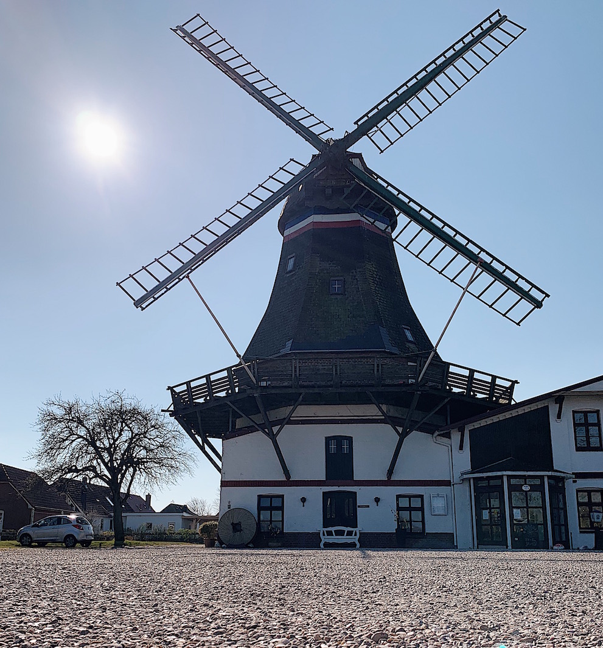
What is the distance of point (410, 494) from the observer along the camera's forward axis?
73.5 ft

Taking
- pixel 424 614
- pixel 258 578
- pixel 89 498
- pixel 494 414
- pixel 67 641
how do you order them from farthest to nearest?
pixel 89 498 > pixel 494 414 > pixel 258 578 > pixel 424 614 > pixel 67 641

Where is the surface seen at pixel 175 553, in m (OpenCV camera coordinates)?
(-3.13, 5.71, 17.12)

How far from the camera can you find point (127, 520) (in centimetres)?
5716

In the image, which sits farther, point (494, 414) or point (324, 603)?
point (494, 414)

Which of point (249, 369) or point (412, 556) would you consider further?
point (249, 369)

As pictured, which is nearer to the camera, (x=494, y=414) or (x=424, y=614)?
(x=424, y=614)

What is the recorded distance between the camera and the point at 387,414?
22156 millimetres

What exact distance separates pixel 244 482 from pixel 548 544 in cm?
979

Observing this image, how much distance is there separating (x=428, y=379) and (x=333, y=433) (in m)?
3.98

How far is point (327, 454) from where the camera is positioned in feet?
75.5

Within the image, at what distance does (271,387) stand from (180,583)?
1294 centimetres

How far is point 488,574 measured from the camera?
1059 cm

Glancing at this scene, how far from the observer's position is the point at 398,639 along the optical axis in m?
5.26

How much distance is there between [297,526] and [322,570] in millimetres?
11630

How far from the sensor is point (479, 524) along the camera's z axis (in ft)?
70.1

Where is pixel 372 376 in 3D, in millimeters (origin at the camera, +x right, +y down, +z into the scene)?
(2187, 1622, 21375)

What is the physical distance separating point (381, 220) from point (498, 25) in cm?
876

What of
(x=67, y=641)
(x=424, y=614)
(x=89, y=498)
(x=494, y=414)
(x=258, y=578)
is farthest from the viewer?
(x=89, y=498)

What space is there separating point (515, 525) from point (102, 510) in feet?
143

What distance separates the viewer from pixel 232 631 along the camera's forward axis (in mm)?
5492

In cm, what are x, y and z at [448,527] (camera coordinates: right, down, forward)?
(469, 647, 2197)

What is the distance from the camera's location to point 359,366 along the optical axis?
2158 centimetres
